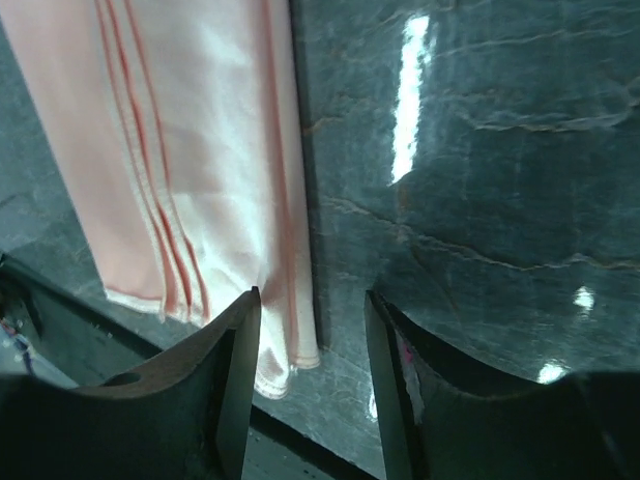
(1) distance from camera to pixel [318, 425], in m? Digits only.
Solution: 0.208
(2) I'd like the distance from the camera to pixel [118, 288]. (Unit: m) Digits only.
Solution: 0.247
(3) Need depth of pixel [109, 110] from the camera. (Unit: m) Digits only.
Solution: 0.182
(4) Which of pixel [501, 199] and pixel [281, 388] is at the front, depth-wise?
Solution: pixel [501, 199]
